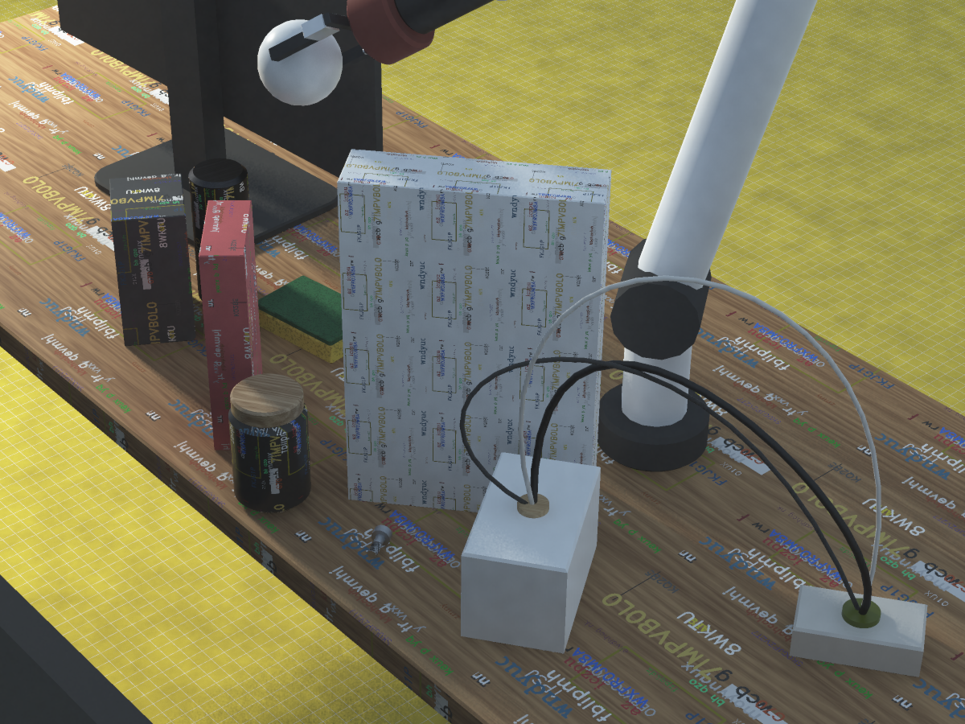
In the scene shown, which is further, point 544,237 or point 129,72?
point 129,72

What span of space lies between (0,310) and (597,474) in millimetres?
644

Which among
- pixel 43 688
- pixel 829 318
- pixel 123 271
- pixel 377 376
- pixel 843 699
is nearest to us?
pixel 43 688

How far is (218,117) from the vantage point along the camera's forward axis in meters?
1.98

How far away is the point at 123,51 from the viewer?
6.799 ft

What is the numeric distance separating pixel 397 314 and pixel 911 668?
1.515ft

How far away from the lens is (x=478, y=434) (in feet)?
5.19

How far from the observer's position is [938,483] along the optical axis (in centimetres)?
166.4

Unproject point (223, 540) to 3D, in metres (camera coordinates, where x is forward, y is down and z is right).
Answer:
(2.703, 0.240, -0.348)

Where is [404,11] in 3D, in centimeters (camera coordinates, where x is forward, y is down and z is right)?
(149.7, -26.1, -5.8)

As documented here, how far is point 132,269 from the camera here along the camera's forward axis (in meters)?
1.78

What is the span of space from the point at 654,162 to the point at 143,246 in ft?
6.37

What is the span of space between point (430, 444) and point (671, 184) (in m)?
0.28

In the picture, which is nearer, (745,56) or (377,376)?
(745,56)

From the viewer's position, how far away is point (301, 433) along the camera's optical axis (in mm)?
1591

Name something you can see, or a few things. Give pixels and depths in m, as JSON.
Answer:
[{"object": "monitor", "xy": [231, 87], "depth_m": 1.955}]

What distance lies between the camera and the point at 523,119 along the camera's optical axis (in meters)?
3.73

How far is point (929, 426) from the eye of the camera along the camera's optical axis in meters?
1.73
